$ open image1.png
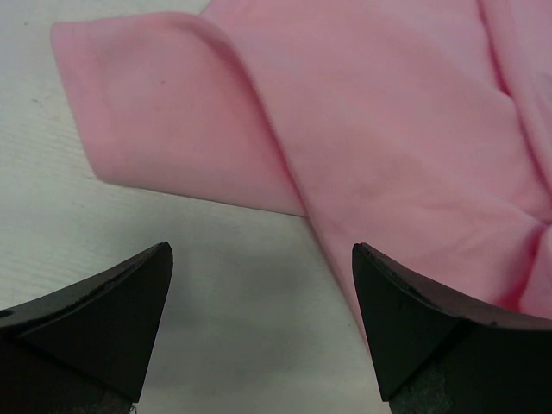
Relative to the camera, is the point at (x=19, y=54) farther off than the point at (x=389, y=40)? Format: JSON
{"value": false}
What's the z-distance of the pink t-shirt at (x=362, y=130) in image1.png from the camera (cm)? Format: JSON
{"value_cm": 21.3}
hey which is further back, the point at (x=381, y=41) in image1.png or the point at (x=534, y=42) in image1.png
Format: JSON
{"value": "point at (x=534, y=42) in image1.png"}
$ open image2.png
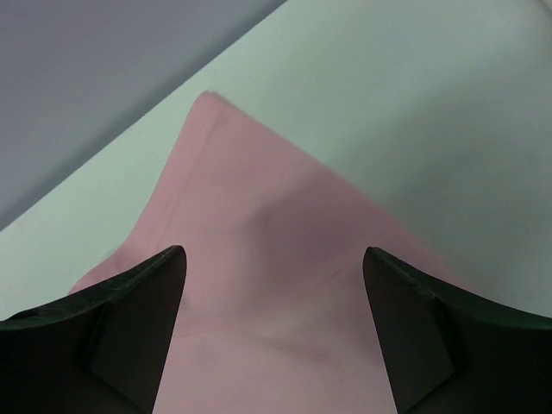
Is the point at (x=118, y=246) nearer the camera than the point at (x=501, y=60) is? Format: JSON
{"value": false}
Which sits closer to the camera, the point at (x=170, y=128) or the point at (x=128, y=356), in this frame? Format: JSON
{"value": "point at (x=128, y=356)"}
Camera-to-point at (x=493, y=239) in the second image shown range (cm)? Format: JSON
{"value_cm": 15.9}
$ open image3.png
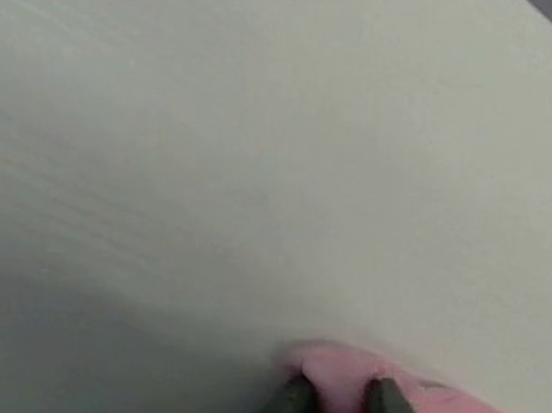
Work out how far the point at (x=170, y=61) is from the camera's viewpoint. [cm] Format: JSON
{"value_cm": 14.4}
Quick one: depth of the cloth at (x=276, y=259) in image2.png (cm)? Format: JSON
{"value_cm": 19.1}
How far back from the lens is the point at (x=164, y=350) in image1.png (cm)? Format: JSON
{"value_cm": 18.2}
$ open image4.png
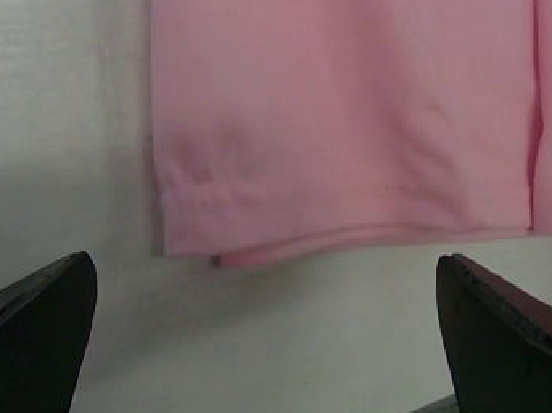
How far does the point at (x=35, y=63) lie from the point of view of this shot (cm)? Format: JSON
{"value_cm": 17.2}
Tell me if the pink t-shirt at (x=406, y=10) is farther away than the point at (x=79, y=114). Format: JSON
{"value": true}
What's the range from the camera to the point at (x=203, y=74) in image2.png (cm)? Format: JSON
{"value_cm": 20.6}
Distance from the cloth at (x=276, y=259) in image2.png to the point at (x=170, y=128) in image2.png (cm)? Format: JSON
{"value_cm": 10.5}
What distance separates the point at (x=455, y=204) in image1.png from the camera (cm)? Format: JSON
{"value_cm": 23.6}
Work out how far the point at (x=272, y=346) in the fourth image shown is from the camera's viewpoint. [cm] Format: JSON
{"value_cm": 21.6}
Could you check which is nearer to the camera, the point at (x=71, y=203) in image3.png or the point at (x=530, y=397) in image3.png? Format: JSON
{"value": "point at (x=71, y=203) in image3.png"}
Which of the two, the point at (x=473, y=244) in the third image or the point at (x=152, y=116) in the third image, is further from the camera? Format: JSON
{"value": "point at (x=473, y=244) in the third image"}
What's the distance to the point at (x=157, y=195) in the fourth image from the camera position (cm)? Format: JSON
{"value_cm": 19.1}
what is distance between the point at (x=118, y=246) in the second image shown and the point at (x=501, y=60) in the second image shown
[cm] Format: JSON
{"value_cm": 24.0}
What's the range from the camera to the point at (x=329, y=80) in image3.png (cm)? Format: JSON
{"value_cm": 15.8}
